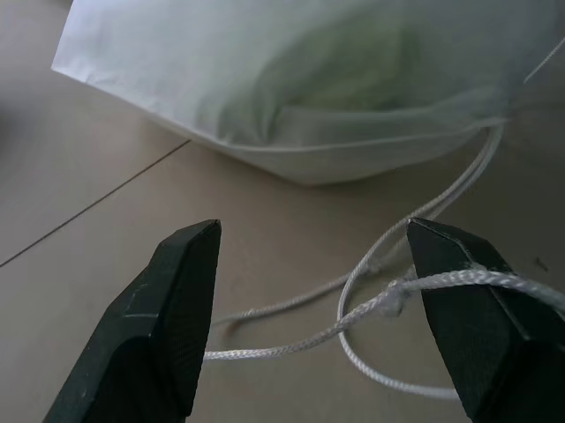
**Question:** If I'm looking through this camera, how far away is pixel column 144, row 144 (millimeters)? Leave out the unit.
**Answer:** 239

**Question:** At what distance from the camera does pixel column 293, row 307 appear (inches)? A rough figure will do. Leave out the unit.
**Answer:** 7

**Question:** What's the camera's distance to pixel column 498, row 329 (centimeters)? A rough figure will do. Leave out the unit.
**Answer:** 6

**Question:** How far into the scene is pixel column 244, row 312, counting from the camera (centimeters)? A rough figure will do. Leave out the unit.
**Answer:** 17

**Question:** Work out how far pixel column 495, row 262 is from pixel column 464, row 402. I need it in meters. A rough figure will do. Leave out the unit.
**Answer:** 0.03

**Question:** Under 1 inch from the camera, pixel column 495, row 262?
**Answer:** no

